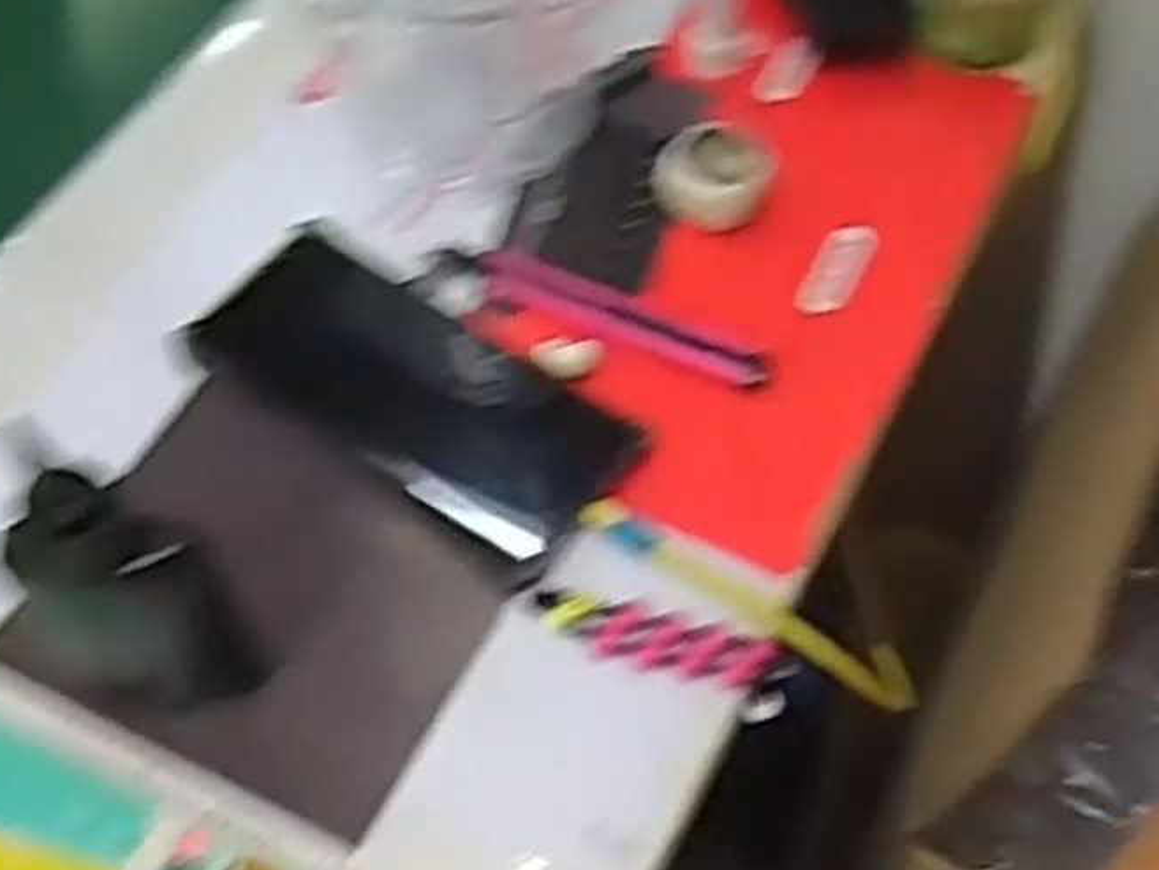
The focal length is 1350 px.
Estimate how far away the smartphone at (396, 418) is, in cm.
50.0
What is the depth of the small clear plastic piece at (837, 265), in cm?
54.4
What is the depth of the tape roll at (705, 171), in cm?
54.8
